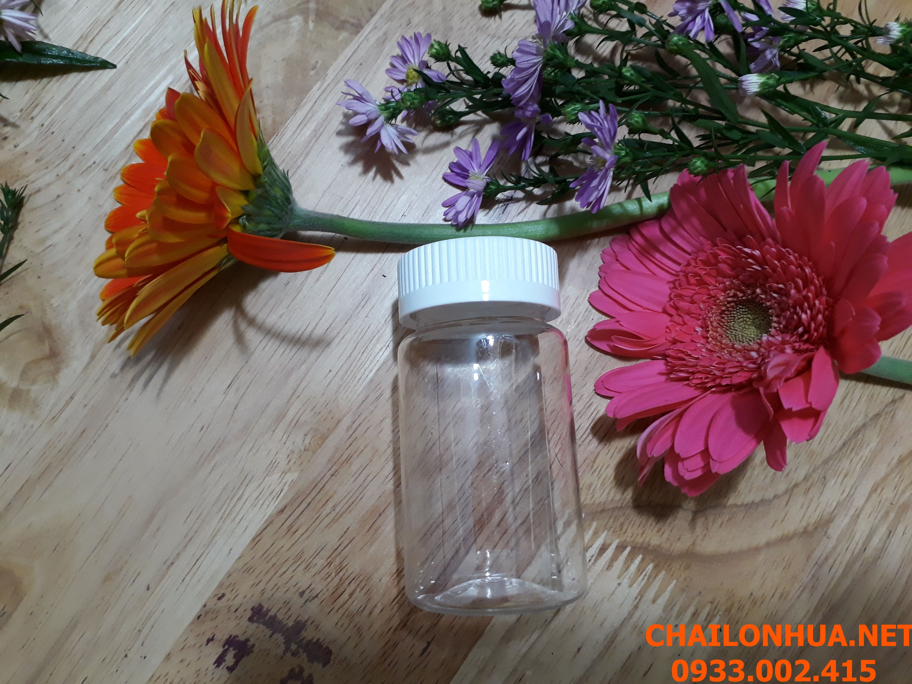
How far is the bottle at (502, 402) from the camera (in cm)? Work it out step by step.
Opposite edges: (466, 237), (495, 615)
Actual size ~ 10.3 cm
Apparent size = sqrt((495 - 466)**2 + (615 - 237)**2) = 379 px
Focal length ~ 710 px
Depth = focal length * actual size / apparent size = 710 * 10.3 / 379 = 19.3 cm
